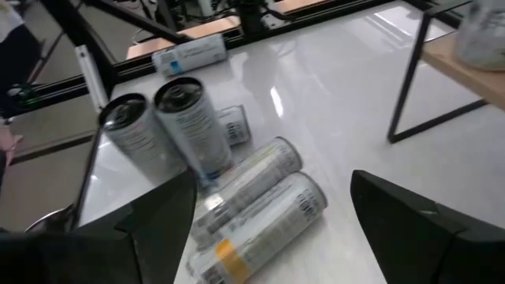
Q1. I'm curious how wide the black-topped can seen at 183,105 is. A rough figure will do.
A1. 5 cm

Q2. How far off is the black-topped can seen at 183,105 from whoever took this picture? A rough figure will do.
A2. 25 cm

Q3. Estimate the actual length of the black-topped can seen at 183,105. A rough figure will do.
A3. 12 cm

